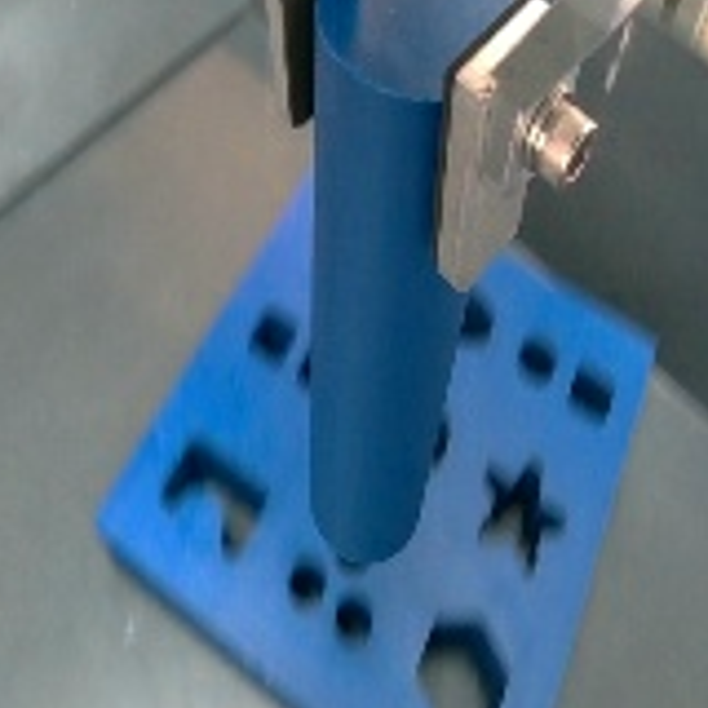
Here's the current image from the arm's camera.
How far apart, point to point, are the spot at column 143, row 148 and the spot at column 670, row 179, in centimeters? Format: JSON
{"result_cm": 37}
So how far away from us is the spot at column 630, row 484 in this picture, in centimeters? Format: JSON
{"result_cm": 42}
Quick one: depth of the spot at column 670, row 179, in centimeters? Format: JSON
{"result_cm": 40}
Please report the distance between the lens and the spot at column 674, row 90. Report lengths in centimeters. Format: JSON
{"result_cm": 38}
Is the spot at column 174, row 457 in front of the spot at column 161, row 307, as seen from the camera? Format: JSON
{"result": true}
